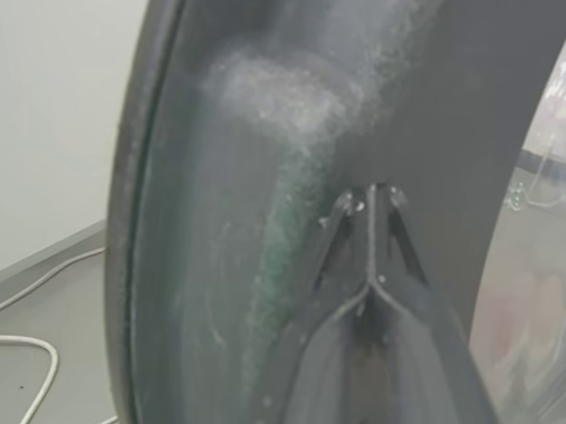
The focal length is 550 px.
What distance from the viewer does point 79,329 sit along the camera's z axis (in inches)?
36.56

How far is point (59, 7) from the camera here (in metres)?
0.82

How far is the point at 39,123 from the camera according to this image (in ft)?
2.87

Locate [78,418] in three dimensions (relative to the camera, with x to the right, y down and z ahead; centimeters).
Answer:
(-26.1, 26.8, 78.8)

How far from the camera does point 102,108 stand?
3.038 ft

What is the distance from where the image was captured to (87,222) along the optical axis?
1003 millimetres

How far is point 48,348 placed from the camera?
898 millimetres

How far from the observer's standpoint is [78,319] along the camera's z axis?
94.6 centimetres

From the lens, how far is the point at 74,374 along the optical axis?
85.2 cm

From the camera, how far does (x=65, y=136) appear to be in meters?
0.91
